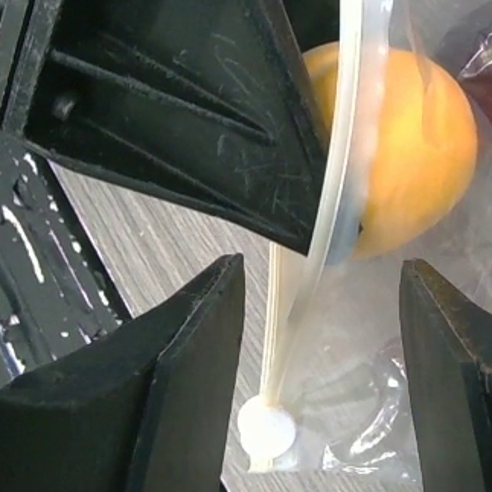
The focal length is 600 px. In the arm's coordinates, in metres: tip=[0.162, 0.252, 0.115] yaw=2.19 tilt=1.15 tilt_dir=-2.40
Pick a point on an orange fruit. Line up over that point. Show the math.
Orange fruit: at (422, 168)
Going straight down, the gripper lands at: (394, 305)
Error right in the picture: about 0.026 m
Error up in the picture: about 0.022 m
Picture right, in the arm's axes = (cos(yaw), sin(yaw)) = (cos(2.19), sin(2.19)) = (-0.580, 0.814)
Picture up, in the arm's axes = (-sin(yaw), cos(yaw)) = (-0.814, -0.580)
Move = error right * picture right + error up * picture up = 0.026 * (-0.580, 0.814) + 0.022 * (-0.814, -0.580) = (-0.033, 0.008) m
Goal = tip + move = (0.162, 0.252) + (-0.033, 0.008) = (0.129, 0.260) m
Length of the move = sqrt((-0.033)^2 + 0.008^2) = 0.034 m
Lined up before moving (within 0.02 m)? 0.034 >= 0.02, so no
